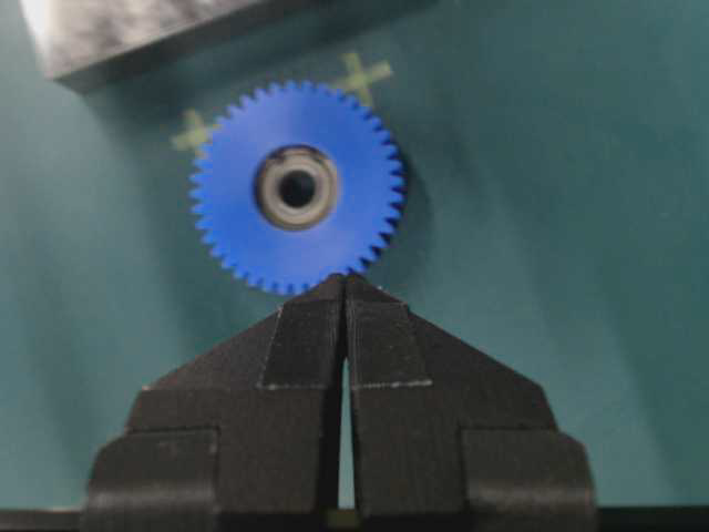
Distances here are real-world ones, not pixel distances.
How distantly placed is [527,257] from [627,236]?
3.9 cm

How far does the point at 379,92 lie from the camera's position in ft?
0.980

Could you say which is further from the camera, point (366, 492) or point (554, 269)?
point (554, 269)

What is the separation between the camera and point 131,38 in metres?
0.287

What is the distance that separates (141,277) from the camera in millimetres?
307

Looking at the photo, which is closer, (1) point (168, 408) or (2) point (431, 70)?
(1) point (168, 408)

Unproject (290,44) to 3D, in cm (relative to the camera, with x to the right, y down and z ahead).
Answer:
(-2.6, -9.7, 30.4)

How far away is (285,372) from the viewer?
9.8 cm

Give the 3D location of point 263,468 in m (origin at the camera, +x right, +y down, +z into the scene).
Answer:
(-0.010, 0.021, 0.080)

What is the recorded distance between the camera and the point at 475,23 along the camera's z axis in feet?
0.969

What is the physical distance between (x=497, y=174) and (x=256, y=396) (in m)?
0.222

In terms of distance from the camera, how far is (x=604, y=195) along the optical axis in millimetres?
288

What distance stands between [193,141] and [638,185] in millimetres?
182

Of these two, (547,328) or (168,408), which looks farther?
(547,328)

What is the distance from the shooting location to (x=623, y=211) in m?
0.286

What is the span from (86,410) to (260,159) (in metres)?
0.131

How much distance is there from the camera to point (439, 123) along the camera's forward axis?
29.6cm

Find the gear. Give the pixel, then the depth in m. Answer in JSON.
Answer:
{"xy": [296, 190], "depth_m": 0.292}
